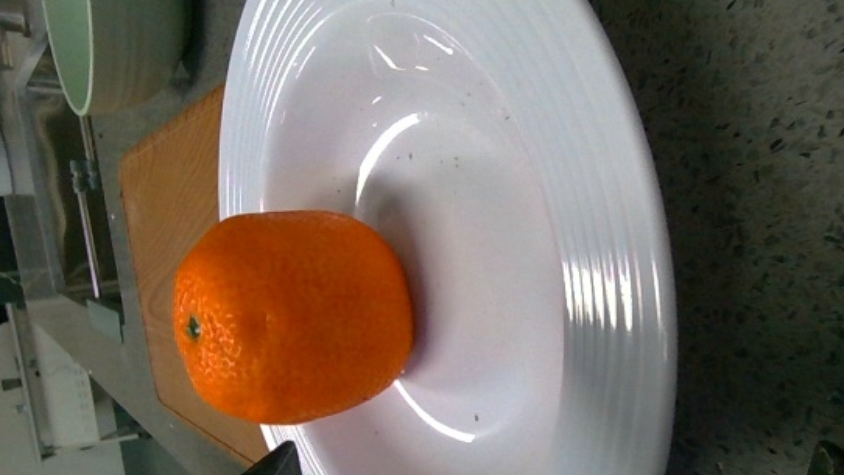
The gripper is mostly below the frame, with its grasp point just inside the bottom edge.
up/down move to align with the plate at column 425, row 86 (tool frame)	1.5 inches up
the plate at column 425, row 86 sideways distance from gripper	1.1 inches to the left
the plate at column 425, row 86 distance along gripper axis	4.4 inches
